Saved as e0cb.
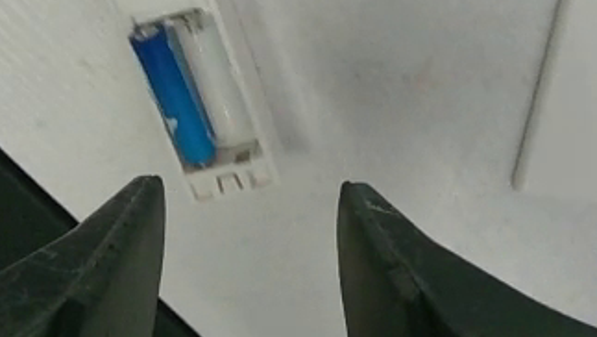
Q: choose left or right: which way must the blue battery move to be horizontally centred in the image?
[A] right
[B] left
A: [A]
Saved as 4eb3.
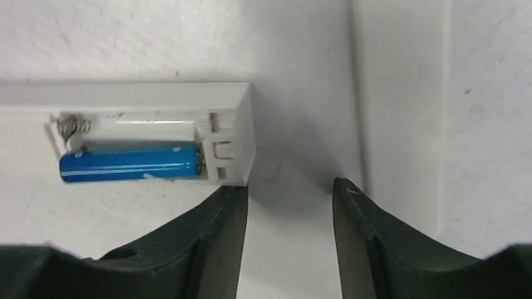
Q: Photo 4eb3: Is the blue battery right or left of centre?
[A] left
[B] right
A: [A]
